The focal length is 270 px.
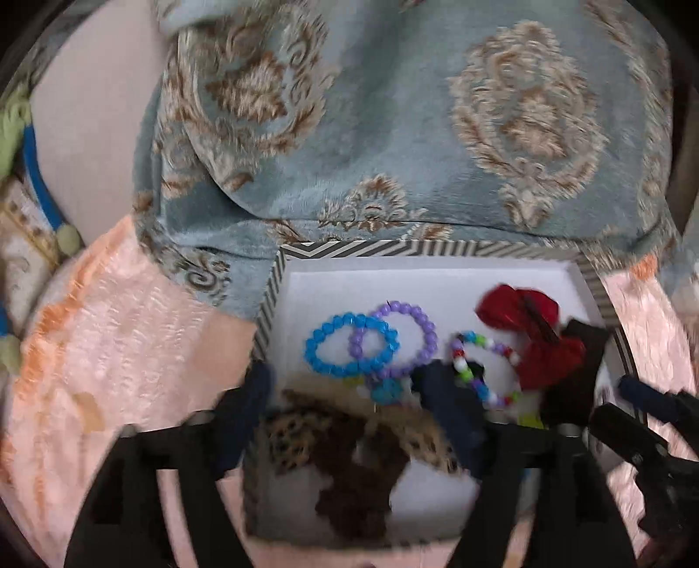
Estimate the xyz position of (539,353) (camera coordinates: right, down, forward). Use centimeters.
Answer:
(14.0, 4.4, 15.9)

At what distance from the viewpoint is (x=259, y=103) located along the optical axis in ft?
0.715

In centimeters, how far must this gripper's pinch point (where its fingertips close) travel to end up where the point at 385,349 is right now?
7.2

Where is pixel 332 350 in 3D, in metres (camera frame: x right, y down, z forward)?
(-0.013, 0.044, 0.203)

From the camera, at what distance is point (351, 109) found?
0.675ft

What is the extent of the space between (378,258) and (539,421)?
0.650 feet

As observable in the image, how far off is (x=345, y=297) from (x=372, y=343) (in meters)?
0.049

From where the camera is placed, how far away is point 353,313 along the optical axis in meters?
0.219

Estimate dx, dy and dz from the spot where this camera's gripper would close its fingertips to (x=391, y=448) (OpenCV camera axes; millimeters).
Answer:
(25, 56, 7)

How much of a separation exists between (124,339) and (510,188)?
435 mm

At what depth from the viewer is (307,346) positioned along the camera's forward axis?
0.203 meters

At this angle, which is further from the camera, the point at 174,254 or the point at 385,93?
the point at 174,254

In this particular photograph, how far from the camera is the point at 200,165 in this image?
0.223 metres

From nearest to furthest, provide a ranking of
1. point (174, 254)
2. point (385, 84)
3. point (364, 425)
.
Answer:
point (364, 425), point (385, 84), point (174, 254)

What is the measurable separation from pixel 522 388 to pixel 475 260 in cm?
12.8

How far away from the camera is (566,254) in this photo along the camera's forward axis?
0.229m

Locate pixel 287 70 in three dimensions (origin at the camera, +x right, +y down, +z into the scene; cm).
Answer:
(-6.6, -23.3, 20.2)

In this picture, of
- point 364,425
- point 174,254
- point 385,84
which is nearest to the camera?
point 364,425

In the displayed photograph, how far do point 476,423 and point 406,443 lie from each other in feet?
0.282

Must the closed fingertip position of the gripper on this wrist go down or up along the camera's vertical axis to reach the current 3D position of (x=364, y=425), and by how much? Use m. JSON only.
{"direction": "down", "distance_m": 0.041}

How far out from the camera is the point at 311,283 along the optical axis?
0.242 meters

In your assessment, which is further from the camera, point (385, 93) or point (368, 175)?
point (368, 175)

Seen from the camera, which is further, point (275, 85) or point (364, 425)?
point (275, 85)

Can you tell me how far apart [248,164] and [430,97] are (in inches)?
7.59

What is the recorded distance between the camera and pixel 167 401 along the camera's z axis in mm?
162

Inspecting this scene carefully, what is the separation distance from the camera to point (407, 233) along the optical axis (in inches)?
9.54

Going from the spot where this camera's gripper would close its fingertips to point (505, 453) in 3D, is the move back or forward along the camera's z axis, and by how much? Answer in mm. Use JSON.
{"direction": "back", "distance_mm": 75}
